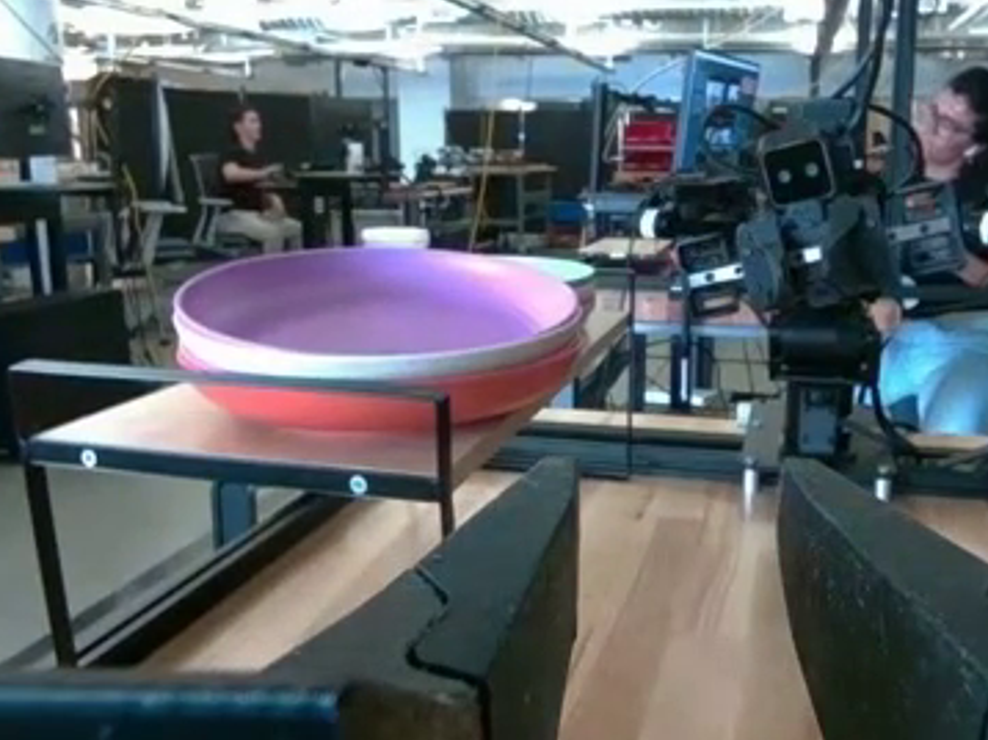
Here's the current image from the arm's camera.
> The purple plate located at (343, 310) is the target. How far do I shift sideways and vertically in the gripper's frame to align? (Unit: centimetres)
Go 15.5 cm to the left and 9.1 cm down.
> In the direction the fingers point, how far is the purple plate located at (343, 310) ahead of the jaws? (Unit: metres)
Looks like 0.360 m.
